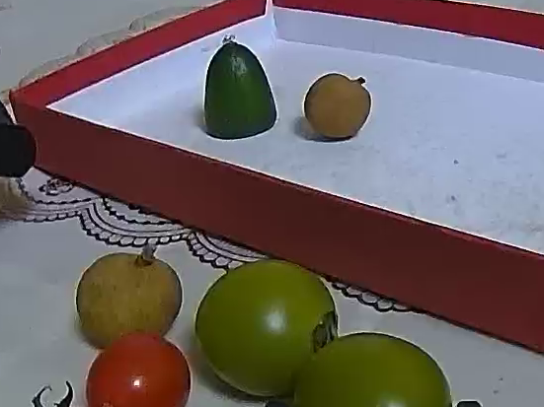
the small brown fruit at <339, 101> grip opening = 0.027 m
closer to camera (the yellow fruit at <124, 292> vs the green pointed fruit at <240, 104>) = the yellow fruit
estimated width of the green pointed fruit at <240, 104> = 0.028 m
